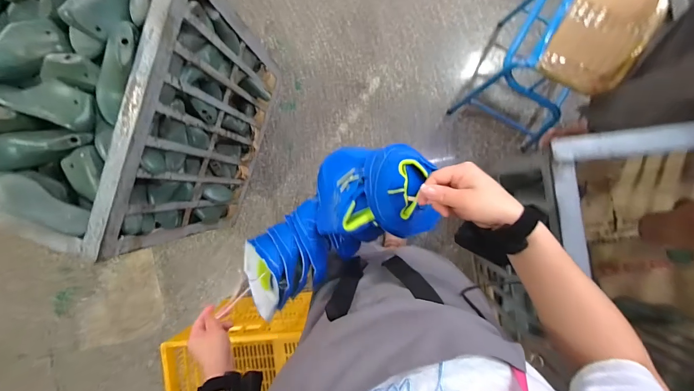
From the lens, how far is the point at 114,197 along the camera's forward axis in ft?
1.977

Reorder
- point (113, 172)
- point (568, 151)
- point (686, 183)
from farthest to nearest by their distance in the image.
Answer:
point (686, 183) > point (113, 172) > point (568, 151)

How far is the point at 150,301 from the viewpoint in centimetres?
150.2

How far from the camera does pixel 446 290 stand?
0.547 metres

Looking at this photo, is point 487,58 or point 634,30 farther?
point 487,58

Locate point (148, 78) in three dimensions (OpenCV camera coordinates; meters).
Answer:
(-0.366, -0.215, 0.582)

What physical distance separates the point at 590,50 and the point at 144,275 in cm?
194.4

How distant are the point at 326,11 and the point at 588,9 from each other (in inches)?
37.21

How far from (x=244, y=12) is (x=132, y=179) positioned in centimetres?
105.3

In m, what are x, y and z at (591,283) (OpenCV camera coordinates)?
(0.265, 0.096, 0.342)

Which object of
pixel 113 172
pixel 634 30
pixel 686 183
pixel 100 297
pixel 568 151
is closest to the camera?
pixel 568 151

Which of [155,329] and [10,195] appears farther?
[155,329]

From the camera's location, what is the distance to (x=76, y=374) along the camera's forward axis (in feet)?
5.139

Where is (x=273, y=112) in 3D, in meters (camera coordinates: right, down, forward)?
(-0.321, -0.358, 1.368)

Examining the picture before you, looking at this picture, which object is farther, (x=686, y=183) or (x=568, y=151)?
(x=686, y=183)

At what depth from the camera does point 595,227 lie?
1096 mm

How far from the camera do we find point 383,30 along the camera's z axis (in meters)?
1.329

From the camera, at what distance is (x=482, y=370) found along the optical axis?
23.2 cm

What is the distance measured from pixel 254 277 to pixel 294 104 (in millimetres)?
869

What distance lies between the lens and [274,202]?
1.409 meters

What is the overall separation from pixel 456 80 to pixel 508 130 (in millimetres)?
301

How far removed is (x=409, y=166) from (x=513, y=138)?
995 mm

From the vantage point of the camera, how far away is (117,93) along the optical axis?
2.035ft
